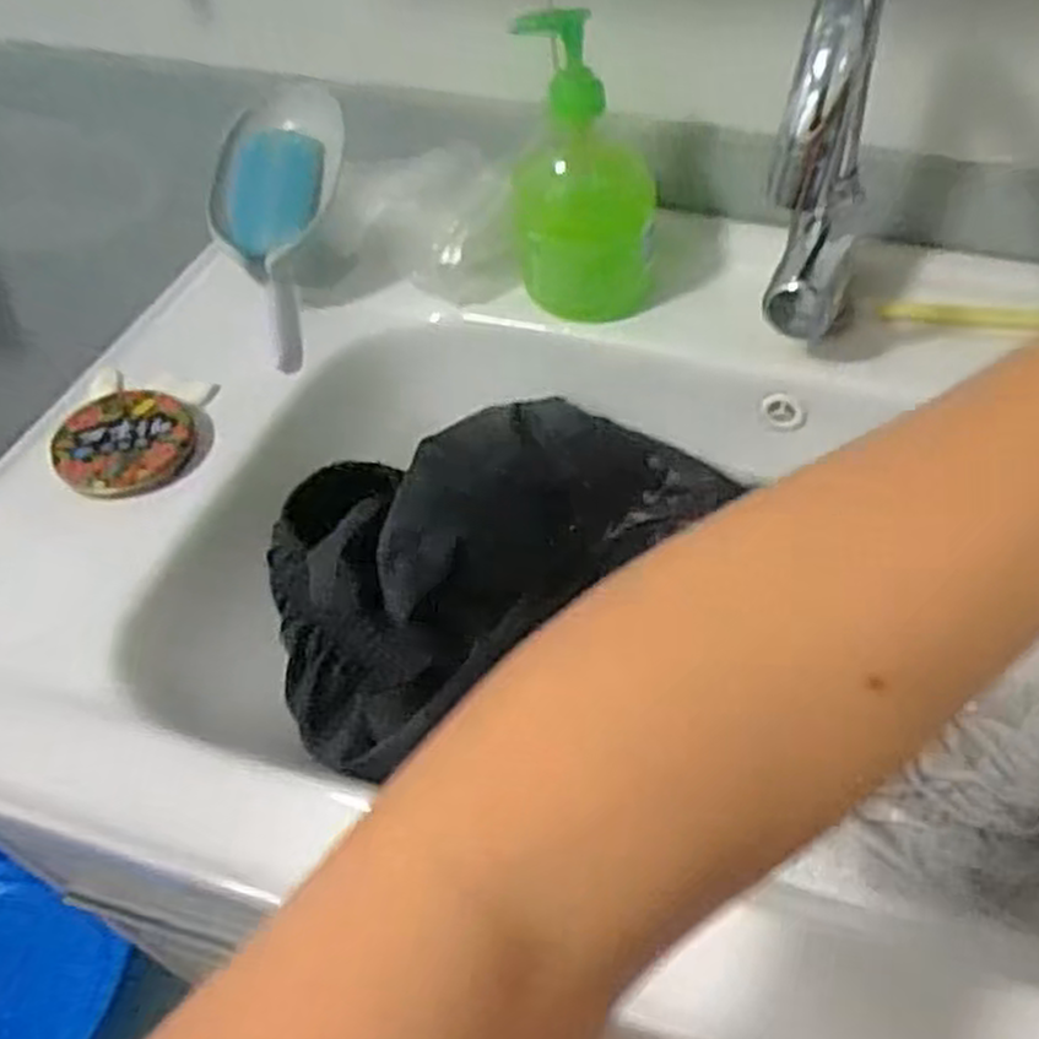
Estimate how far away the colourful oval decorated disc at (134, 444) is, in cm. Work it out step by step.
Endpoints: (49, 444), (199, 444)
Actual size ≈ 8.2 cm
Size in the image = 199 − 49 = 150 px
Focal length ≈ 960 px
Distance from the camera = focal length × actual size ÷ size in the image = 960 × 8.2 ÷ 150 = 52.5 cm
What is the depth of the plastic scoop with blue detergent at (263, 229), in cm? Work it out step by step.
Endpoints: (332, 95), (278, 368)
Actual size ≈ 17.3 cm
Size in the image = √((332 − 278)² + (368 − 95)²) = 278 px
Distance from the camera = focal length × actual size ÷ size in the image = 960 × 17.3 ÷ 278 = 59.7 cm
